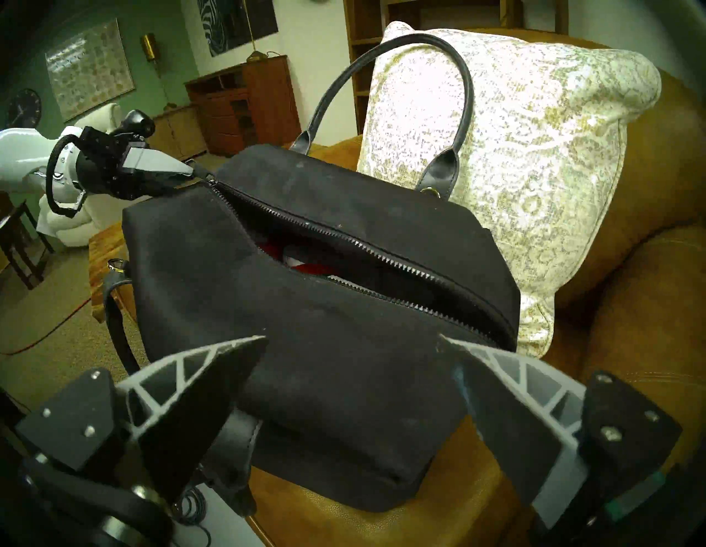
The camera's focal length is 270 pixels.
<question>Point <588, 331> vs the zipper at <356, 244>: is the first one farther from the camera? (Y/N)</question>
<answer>Y</answer>
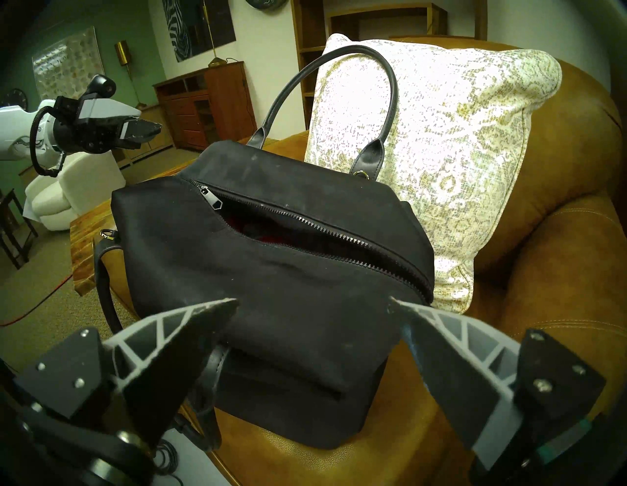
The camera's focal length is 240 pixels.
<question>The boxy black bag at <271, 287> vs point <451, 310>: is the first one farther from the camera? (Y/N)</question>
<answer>N</answer>
